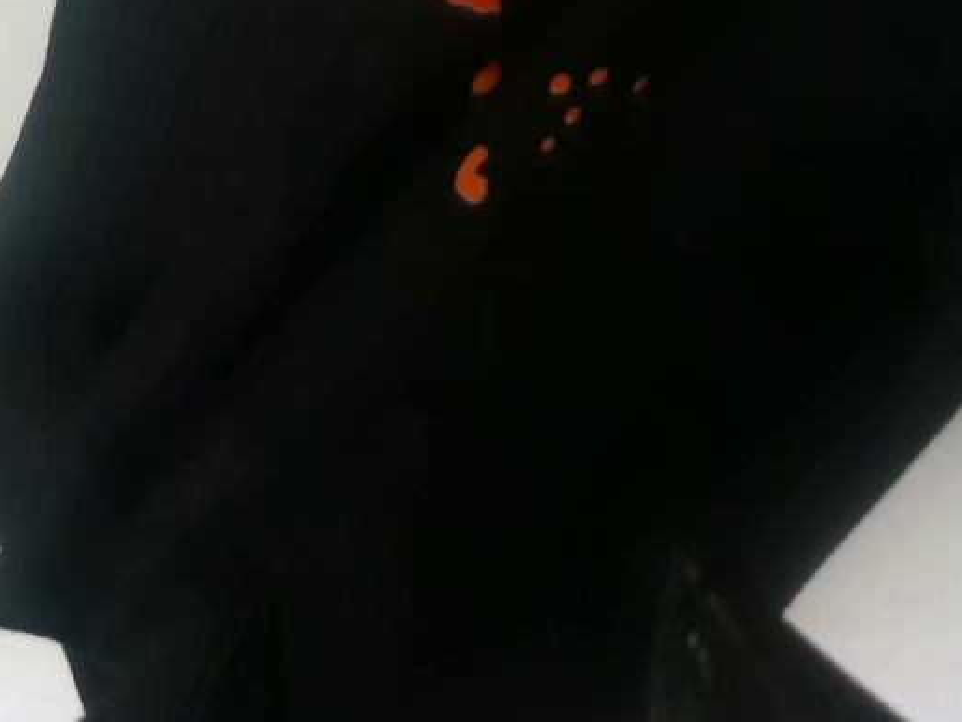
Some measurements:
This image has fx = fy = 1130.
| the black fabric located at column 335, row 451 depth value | 7 in. |
